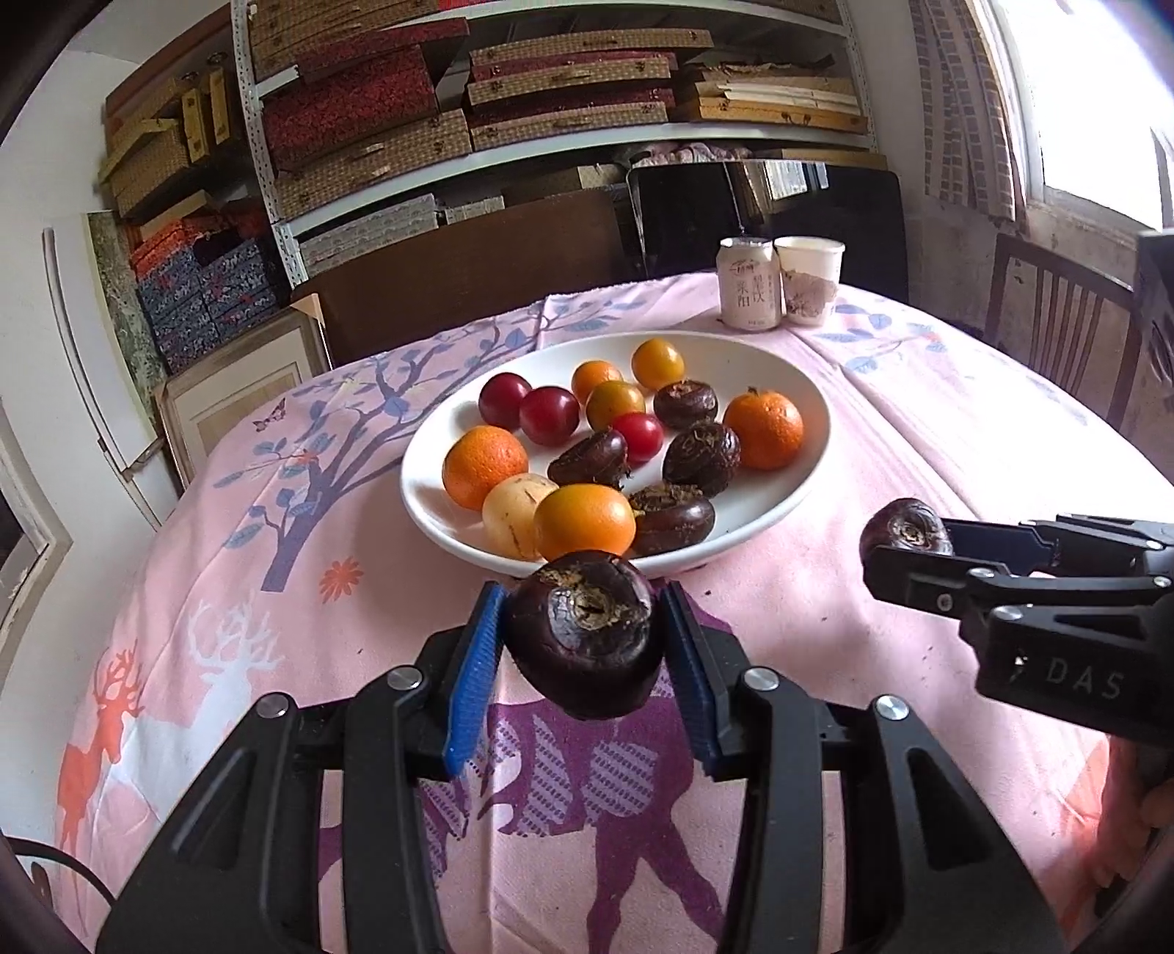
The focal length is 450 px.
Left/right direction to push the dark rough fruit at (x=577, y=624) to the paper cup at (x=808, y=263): right.
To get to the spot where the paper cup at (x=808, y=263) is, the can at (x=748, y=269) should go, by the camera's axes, 2.3 inches right, 0.3 inches up and 0.7 inches back.
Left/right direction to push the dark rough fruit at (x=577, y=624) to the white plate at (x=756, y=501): right.
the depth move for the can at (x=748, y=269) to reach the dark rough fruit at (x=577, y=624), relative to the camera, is closer
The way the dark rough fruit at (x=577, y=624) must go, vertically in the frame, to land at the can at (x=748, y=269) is up.
